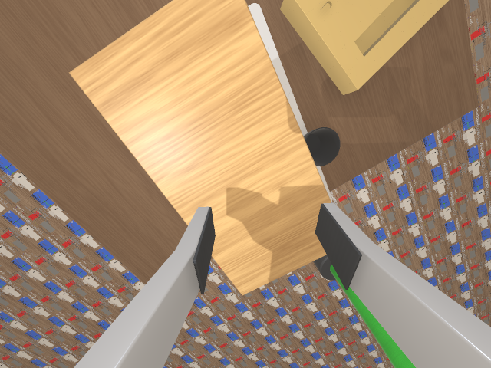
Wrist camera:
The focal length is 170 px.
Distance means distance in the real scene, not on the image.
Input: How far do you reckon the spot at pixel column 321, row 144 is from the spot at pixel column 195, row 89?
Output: Approx. 31.5 centimetres
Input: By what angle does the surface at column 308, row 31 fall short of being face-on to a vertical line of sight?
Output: Approx. 90°
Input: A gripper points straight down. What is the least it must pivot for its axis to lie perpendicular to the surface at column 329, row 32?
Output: Approx. 0°
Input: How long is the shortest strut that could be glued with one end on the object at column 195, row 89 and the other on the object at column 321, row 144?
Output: Approx. 5.3 centimetres
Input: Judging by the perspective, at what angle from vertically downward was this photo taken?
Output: Approx. 18°
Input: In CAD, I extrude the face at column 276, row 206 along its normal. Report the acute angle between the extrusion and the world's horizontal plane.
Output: Approx. 90°
